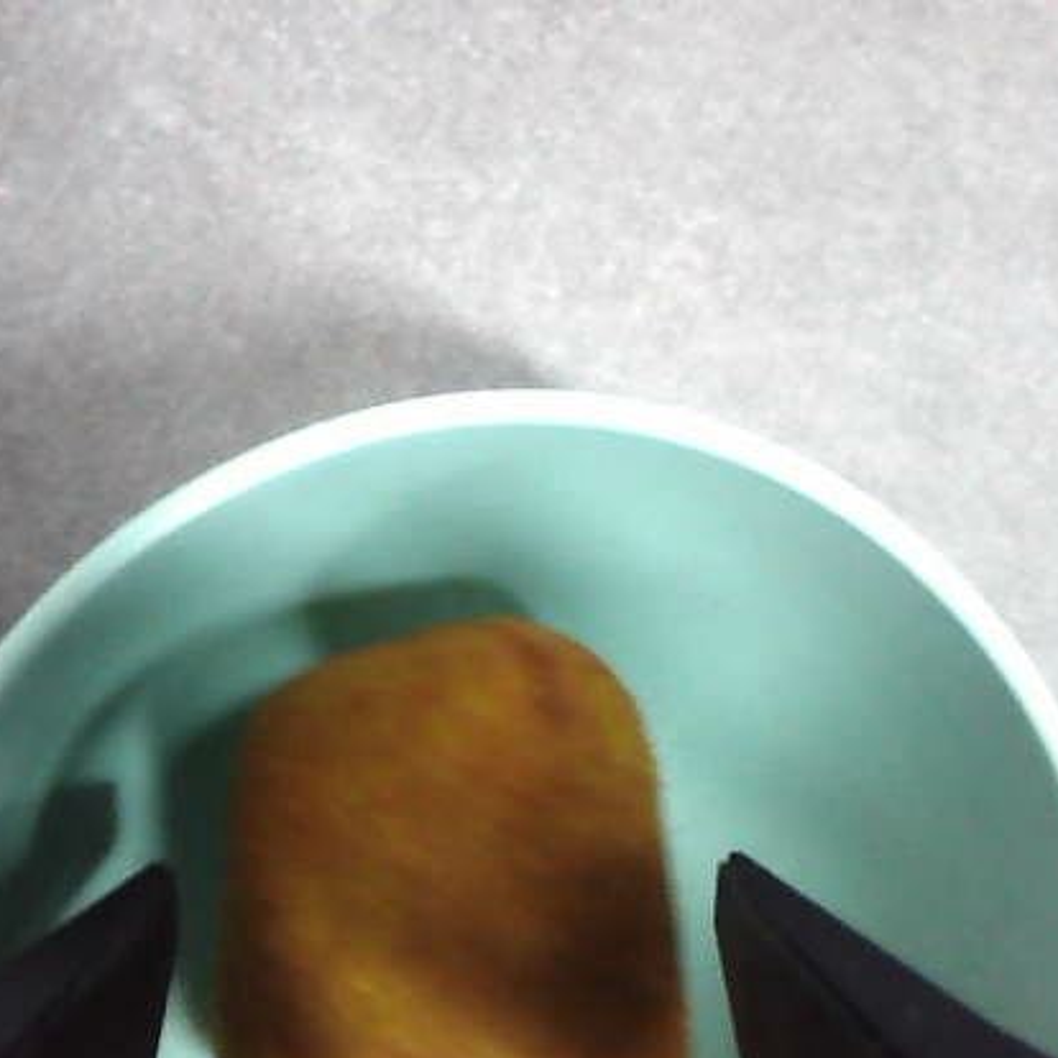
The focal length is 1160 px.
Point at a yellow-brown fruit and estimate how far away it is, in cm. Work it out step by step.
Position in the image: (453, 928)
Edge pixels: (223, 921), (675, 921)
Size in the image = 675 - 223 = 452 px
Physical size ≈ 4.8 cm
Distance = focal length × physical size / size in the image = 1160 × 4.8 / 452 = 12.3 cm
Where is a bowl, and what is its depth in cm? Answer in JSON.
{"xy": [842, 668], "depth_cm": 13.2}
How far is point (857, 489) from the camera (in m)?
0.17
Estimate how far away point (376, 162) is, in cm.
16.3
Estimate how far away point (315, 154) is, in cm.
16.2
